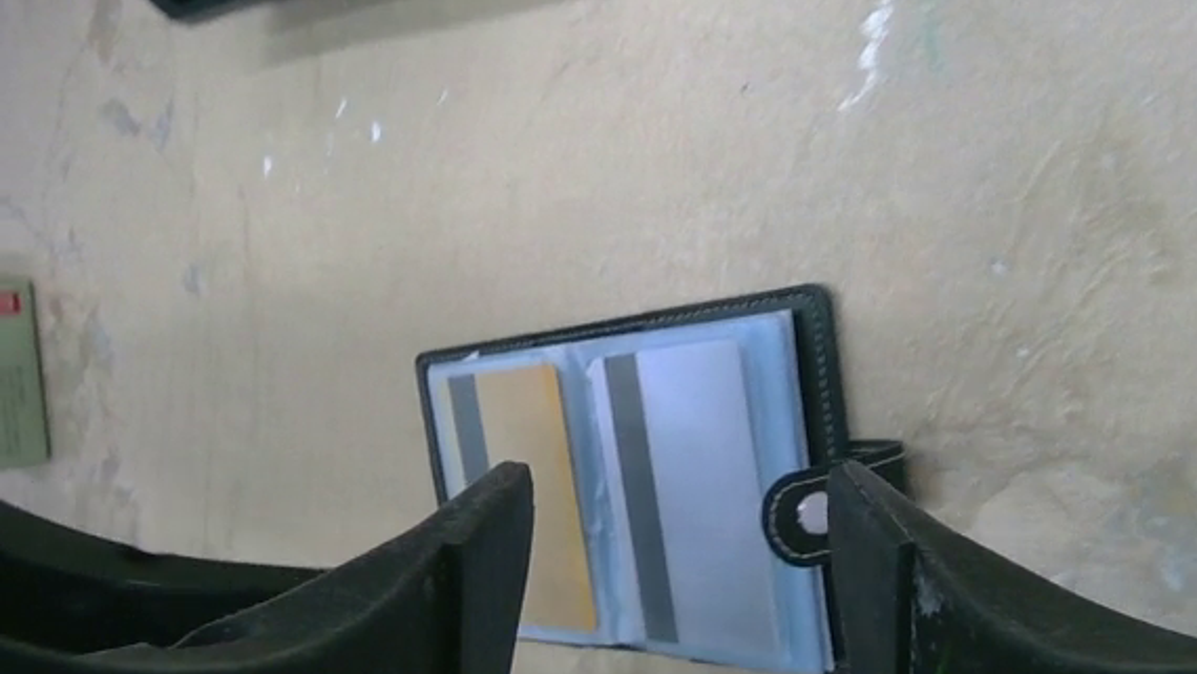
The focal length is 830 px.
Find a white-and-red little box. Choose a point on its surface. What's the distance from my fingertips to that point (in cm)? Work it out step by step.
Where the fingertips would meet: pixel (679, 481), depth ≈ 15.0 cm
White-and-red little box: pixel (17, 372), depth ≈ 47.9 cm
Forward = object depth - fingertip depth = 47.9 - 15.0 = 32.9 cm
Right of the fingertips ≈ -39.2 cm
Down from the fingertips ≈ -2.8 cm
Distance = sqrt(forward^2 + right^2 + down^2) = sqrt(32.9^2 + (-39.2)^2 + (-2.8)^2) = 51.3 cm
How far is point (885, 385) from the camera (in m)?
0.21
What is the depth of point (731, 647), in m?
0.23
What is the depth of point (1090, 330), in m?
0.18
